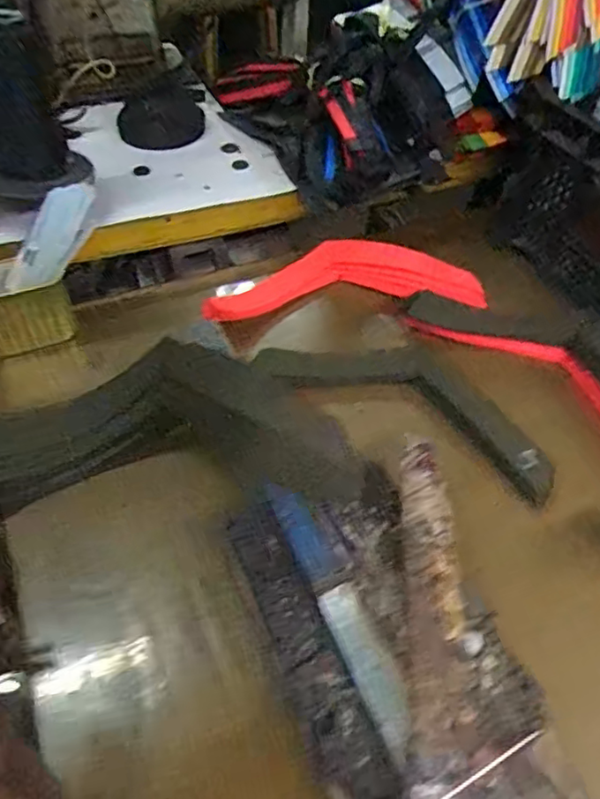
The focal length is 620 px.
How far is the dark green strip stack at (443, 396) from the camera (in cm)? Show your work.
Opposite edges: (262, 349), (552, 491)
Actual size ≈ 34.3 cm
Size in pixels = sqrt((552 - 262)^2 + (491 - 349)^2) = 323 px
Distance from the camera = focal length * actual size / size in pixels = 620 * 34.3 / 323 = 65.8 cm
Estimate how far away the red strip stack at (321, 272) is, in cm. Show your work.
Opposite edges: (201, 308), (486, 294)
Actual size ≈ 36.0 cm
Size in pixels = sqrt((486 - 201)^2 + (308 - 294)^2) = 285 px
Distance from the camera = focal length * actual size / size in pixels = 620 * 36.0 / 285 = 78.3 cm
